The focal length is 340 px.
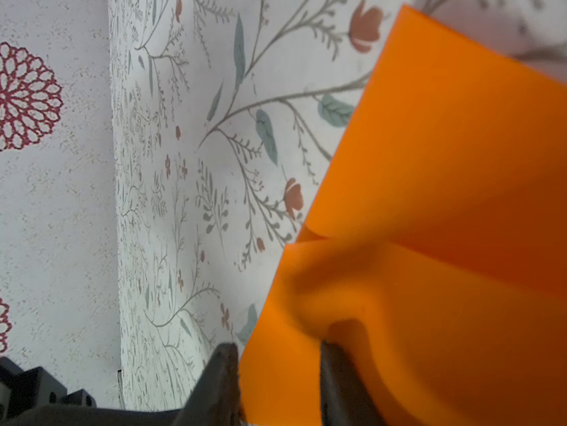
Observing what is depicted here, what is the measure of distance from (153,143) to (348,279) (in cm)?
26.0

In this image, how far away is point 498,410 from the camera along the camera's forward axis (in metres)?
0.062

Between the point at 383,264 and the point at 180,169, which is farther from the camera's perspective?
the point at 180,169

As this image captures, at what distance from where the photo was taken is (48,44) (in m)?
0.576

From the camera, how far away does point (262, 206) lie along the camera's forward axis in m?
0.133

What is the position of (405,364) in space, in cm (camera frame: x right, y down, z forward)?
(2.5, 2.8, 7.4)

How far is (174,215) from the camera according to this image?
25.3 centimetres

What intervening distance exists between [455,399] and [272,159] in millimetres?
82

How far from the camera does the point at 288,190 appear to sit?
11.6 centimetres

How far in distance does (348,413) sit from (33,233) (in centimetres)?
69.9

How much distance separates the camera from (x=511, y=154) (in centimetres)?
5.5

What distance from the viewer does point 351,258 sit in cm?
8.5

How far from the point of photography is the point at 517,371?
58 mm

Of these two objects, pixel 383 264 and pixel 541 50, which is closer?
pixel 541 50

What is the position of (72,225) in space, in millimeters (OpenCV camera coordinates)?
(-389, 18, 635)

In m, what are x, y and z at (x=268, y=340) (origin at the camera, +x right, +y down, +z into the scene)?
(-0.005, 0.040, 0.124)

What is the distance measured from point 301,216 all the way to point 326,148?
24mm

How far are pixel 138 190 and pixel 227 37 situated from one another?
28.6 cm

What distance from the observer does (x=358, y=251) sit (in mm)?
83

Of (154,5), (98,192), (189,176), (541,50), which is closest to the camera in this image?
(541,50)

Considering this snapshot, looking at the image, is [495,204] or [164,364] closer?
[495,204]

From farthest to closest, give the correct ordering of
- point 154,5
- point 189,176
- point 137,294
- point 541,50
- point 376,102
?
1. point 137,294
2. point 154,5
3. point 189,176
4. point 376,102
5. point 541,50
